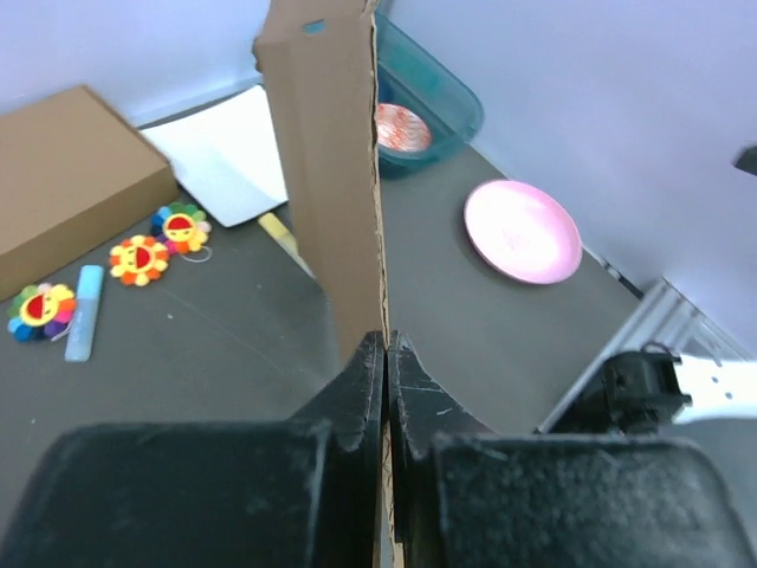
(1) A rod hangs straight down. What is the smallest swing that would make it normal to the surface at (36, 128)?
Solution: About 1°.
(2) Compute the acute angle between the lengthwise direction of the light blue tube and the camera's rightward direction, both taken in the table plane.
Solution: About 84°.
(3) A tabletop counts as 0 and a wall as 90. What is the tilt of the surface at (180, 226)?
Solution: About 14°.
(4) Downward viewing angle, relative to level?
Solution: About 59°.
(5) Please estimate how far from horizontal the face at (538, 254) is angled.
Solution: About 3°.
